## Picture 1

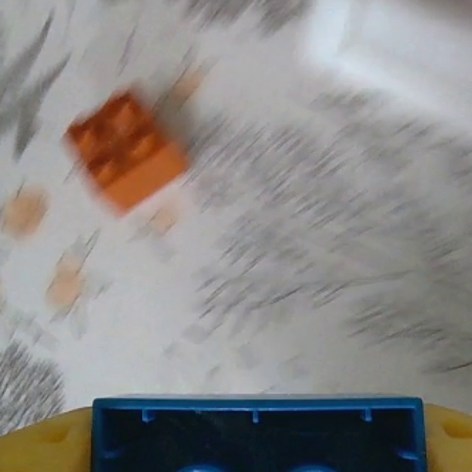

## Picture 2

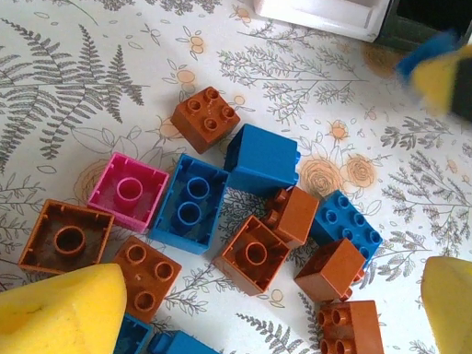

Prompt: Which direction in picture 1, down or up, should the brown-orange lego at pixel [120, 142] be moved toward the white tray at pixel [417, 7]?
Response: Up.

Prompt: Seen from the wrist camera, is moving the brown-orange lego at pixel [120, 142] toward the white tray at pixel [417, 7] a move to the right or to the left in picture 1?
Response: Right.

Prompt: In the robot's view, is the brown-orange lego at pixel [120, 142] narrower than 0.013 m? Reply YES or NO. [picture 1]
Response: NO.

